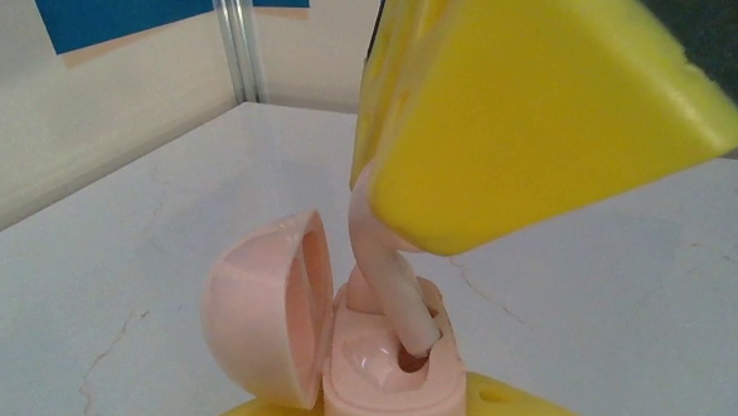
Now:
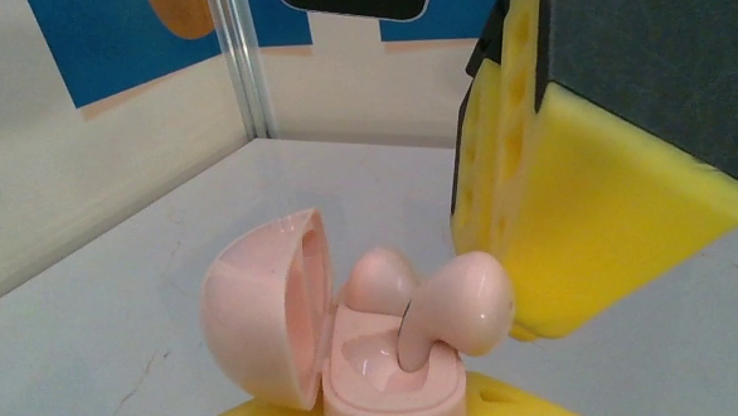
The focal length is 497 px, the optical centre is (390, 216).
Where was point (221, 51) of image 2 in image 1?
[213, 6]
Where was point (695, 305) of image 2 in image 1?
[684, 294]
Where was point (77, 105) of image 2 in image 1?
[58, 51]
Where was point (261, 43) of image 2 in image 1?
[255, 0]
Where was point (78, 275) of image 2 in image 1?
[53, 229]
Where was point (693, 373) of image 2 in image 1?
[679, 360]
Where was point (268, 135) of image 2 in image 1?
[258, 99]
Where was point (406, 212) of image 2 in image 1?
hidden
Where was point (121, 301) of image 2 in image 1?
[98, 259]
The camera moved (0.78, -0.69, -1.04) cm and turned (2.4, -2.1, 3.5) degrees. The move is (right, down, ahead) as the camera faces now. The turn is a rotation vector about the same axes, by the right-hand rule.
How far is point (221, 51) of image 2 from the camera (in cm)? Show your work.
In image 1: (213, 6)
Lens distortion: small
Corrected for the turn = (213, 6) rotated by (-2.4, 2.1, -3.5) degrees = (224, 43)
Disparity in y = 43 − 51 = -8 px, too small to triangulate
Depth ≈ 74.1 cm
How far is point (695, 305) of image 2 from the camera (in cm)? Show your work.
In image 1: (684, 294)
Lens distortion: small
Corrected for the turn = (684, 294) rotated by (-2.4, 2.1, -3.5) degrees = (716, 298)
Disparity in x = 716 − 695 = 21 px
Pixels from centre = 716 − 390 = 326 px
Depth = (focal length × move right − pixels from centre × move ahead) ÷ disparity = (497 × 0.78 − 326 × (-1.04)) ÷ 21 = (387.66 − (-339.04)) ÷ 21 = 726.7 ÷ 21 = 34.6 cm
